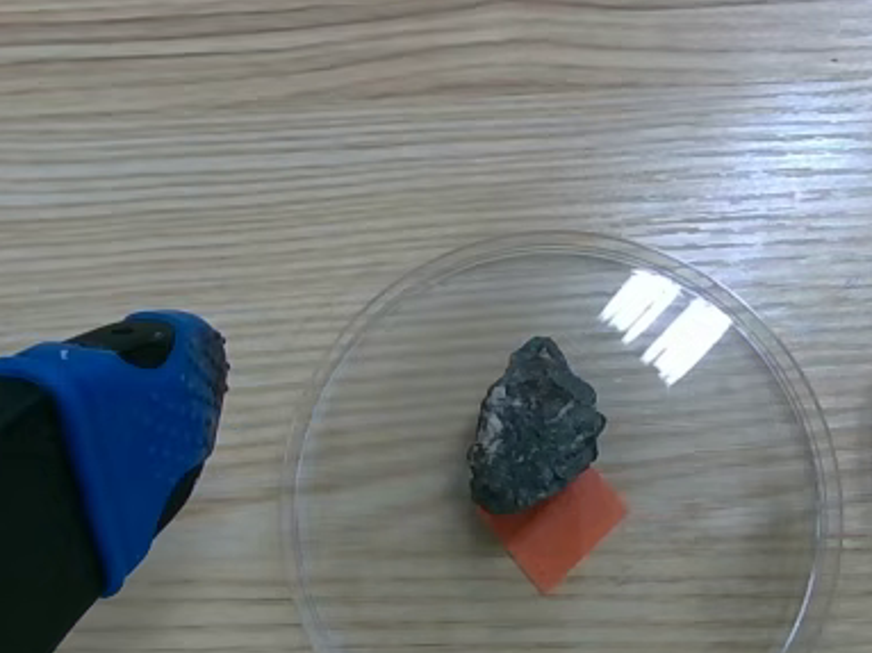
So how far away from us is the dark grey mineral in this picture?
about 146 millimetres
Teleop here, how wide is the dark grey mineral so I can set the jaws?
about 24 millimetres
